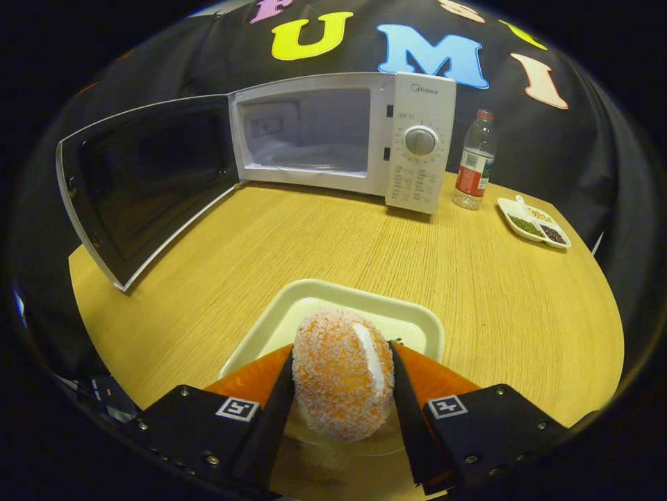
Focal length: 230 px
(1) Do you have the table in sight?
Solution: yes
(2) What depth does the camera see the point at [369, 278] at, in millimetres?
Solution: Close to 229 mm.
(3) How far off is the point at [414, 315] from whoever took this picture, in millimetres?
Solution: Close to 176 mm.
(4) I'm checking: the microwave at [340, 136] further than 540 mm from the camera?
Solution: no
